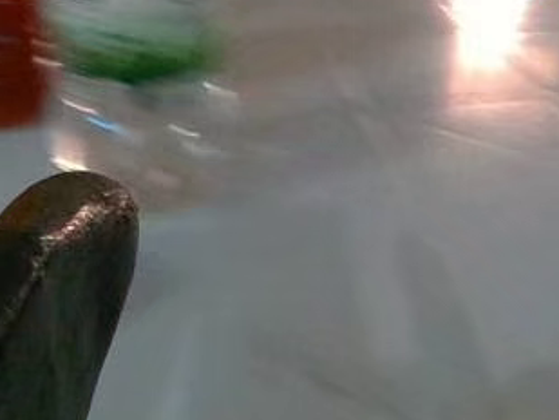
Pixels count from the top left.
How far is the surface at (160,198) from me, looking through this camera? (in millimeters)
266 mm
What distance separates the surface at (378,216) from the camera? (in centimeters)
28.2 cm
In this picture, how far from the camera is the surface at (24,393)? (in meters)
0.069 m
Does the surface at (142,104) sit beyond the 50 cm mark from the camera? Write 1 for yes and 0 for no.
0
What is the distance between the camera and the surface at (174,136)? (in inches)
10.2 in
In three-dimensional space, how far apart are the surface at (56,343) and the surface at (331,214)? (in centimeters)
21.1 cm
